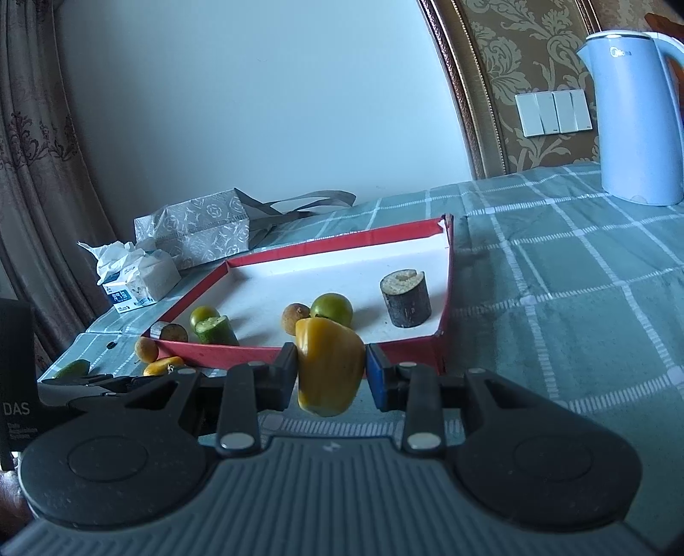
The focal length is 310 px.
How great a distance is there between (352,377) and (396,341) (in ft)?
0.20

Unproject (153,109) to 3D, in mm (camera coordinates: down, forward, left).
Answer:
(-511, 790, 553)

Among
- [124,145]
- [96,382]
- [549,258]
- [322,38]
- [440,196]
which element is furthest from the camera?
[124,145]

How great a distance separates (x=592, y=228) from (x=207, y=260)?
595mm

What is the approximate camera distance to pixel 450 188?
528 millimetres

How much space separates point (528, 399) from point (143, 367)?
0.36 meters

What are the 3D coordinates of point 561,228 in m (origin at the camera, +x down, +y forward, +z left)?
(-0.048, 0.282, -0.254)

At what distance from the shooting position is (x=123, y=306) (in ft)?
1.68

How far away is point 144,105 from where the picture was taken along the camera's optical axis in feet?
2.59

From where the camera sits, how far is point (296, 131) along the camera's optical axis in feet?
2.40

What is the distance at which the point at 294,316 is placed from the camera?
0.27m

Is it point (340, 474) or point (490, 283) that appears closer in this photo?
point (340, 474)

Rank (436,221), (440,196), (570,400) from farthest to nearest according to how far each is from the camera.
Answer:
(440,196) > (436,221) > (570,400)

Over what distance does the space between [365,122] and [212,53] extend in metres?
0.47

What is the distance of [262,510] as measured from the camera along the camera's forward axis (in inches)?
1.53

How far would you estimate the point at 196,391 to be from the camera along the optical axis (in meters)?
0.08

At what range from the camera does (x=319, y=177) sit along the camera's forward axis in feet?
2.54

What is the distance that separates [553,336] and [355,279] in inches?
8.16

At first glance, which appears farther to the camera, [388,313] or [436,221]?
[436,221]

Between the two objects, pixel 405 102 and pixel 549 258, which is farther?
pixel 405 102

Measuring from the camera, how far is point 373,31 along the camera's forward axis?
22.20 inches

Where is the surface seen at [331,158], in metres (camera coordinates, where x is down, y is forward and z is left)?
(-0.276, 0.742, -0.002)

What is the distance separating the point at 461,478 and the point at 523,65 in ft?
2.29
